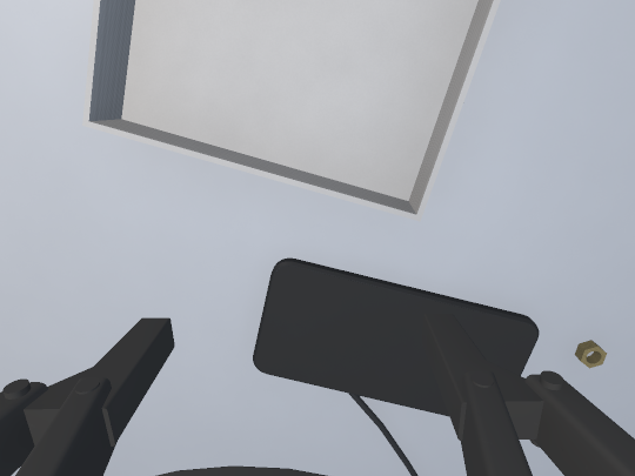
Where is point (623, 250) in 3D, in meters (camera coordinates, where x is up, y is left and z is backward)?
(-0.007, -0.165, -0.212)

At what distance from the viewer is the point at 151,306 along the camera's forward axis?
0.244 meters

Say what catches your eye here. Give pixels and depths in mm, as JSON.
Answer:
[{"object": "phone", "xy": [373, 334], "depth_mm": 230}, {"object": "nut", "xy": [593, 357], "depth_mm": 231}]

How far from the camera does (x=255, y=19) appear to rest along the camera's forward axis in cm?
18.8

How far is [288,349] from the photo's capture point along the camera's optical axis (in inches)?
9.33

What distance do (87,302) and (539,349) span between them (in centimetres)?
26.7

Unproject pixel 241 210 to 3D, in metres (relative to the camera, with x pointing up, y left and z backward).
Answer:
(0.015, 0.041, -0.221)

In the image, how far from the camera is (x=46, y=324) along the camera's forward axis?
25.3 centimetres

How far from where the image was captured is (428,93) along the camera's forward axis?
19.2 cm

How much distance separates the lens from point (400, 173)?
0.205 metres

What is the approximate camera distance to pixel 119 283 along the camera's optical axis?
24.1 cm

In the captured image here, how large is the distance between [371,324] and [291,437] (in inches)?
4.01

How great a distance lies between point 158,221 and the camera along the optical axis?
0.227m
